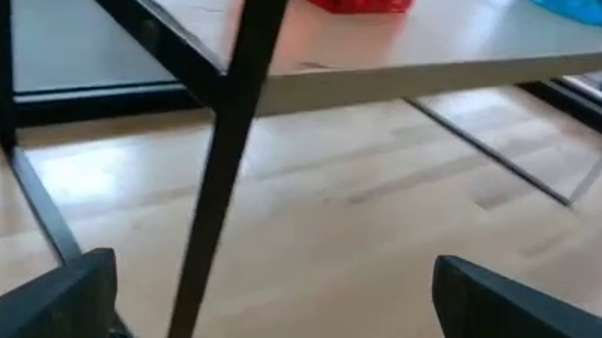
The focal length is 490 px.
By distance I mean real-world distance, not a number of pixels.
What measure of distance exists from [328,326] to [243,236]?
0.244 ft

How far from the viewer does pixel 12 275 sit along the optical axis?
21.6 centimetres

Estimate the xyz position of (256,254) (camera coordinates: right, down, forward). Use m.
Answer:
(-0.026, 0.050, 0.281)

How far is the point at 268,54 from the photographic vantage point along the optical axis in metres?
0.10

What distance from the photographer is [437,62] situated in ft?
0.53

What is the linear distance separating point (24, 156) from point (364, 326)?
227 mm

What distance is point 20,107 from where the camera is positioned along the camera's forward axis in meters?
0.30

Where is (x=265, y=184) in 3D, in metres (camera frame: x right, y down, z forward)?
(-0.026, 0.011, 0.343)

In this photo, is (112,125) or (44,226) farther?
(112,125)

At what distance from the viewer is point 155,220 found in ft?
0.91

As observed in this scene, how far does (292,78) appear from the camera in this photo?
0.12 m

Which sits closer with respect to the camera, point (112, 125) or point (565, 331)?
point (565, 331)

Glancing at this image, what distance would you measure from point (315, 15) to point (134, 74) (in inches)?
10.21

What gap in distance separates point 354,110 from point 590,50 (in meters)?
0.26

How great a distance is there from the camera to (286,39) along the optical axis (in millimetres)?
136

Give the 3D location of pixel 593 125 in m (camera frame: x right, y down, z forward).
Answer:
(0.358, -0.053, 0.653)

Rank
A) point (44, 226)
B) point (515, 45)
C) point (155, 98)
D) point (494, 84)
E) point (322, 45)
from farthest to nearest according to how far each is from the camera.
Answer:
point (155, 98)
point (44, 226)
point (515, 45)
point (494, 84)
point (322, 45)

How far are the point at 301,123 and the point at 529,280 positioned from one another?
21.1cm

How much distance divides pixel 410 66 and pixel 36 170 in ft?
0.77

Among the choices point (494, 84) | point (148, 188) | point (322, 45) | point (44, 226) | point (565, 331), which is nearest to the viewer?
point (565, 331)

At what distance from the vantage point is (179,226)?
281 millimetres

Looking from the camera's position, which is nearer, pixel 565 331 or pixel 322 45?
pixel 565 331

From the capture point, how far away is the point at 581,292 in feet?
1.15
